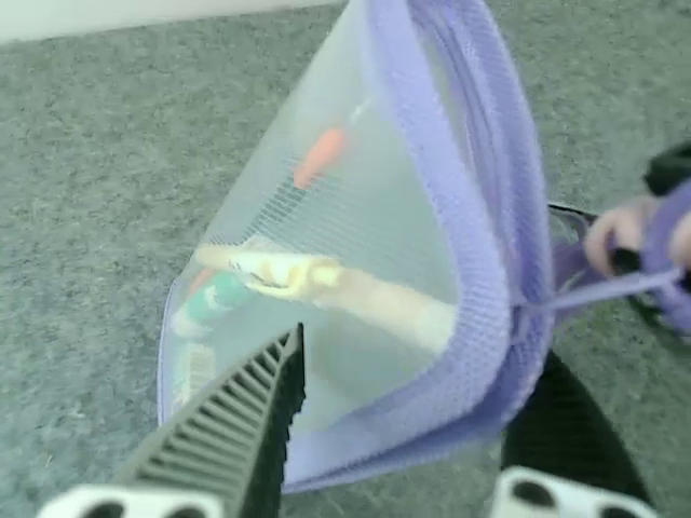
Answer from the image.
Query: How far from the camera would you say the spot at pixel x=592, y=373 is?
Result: 29 cm.
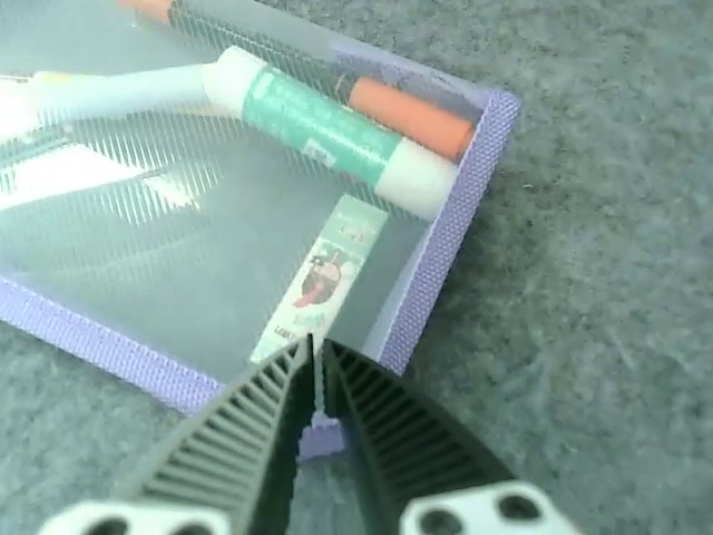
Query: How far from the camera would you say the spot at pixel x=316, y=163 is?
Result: 18 cm.
